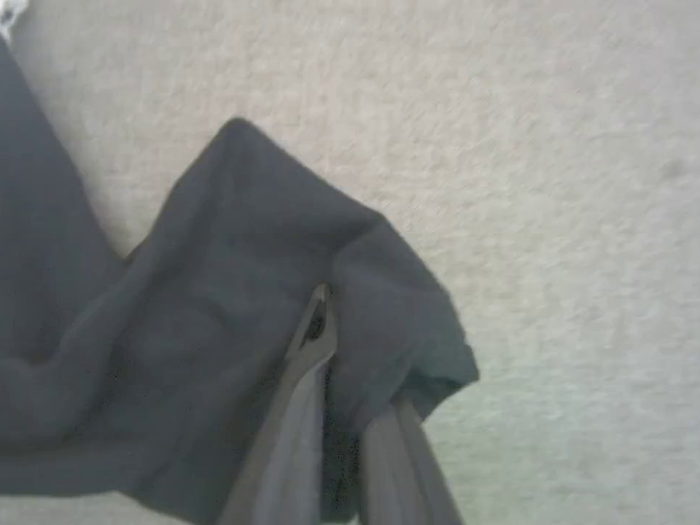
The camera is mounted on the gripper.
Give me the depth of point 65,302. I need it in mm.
Looks like 110 millimeters.
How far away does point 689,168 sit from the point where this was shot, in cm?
Roughly 13 centimeters from the viewpoint.
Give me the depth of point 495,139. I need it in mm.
Estimated at 128 millimeters.
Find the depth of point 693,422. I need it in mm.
Around 119 millimeters.
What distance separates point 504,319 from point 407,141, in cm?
About 7 centimeters, straight-line.
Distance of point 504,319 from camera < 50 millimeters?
nope
